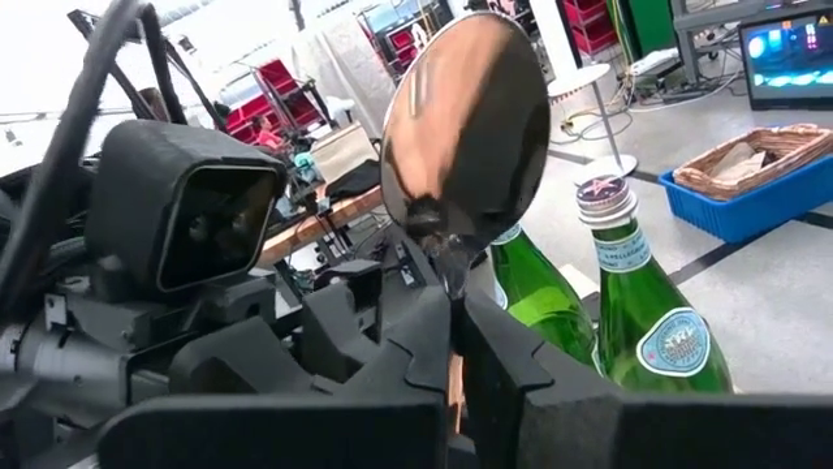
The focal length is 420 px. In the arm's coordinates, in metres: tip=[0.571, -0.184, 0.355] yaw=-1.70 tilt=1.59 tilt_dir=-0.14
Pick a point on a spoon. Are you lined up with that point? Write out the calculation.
Spoon: at (464, 130)
Where the gripper would land if lowered vertically: (455, 304)
Gap right in the image ≈ 0.020 m
Gap up in the image ≈ 0.009 m
Image right, in the arm's axes = (cos(yaw), sin(yaw)) = (cos(-1.70), sin(-1.70)) = (-0.129, -0.992)
Image up, in the arm's axes = (-sin(yaw), cos(yaw)) = (0.992, -0.129)
Move = gap right · image right + gap up · image up = 0.020 · (-0.129, -0.992) + 0.009 · (0.992, -0.129) = (0.006, -0.021) m
Target = tip + move = (0.571, -0.184) + (0.006, -0.021) = (0.577, -0.205) m
Distance to move = √(0.006² + (-0.021)²) = 0.022 m
Lined up (within 0.02 m)? 0.022 ≥ 0.02, so no
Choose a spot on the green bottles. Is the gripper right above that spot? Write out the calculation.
Green bottles: at (646, 319)
Where the gripper would land if lowered vertically: (455, 304)
Gap right in the image ≈ 0.081 m
Gap up in the image ≈ 0.128 m (measured parallel to the ground, though from here the point appears below the landing spot)
Image right, in the arm's axes = (cos(yaw), sin(yaw)) = (cos(-1.70), sin(-1.70)) = (-0.129, -0.992)
Image up, in the arm's axes = (-sin(yaw), cos(yaw)) = (0.992, -0.129)
Move = gap right · image right + gap up · image up = 0.081 · (-0.129, -0.992) + 0.128 · (0.992, -0.129) = (0.117, -0.097) m
Target = tip + move = (0.571, -0.184) + (0.117, -0.097) = (0.688, -0.281) m
Distance to move = √(0.117² + (-0.097)²) = 0.152 m
Lined up (within 0.02 m)? 0.152 ≥ 0.02, so no
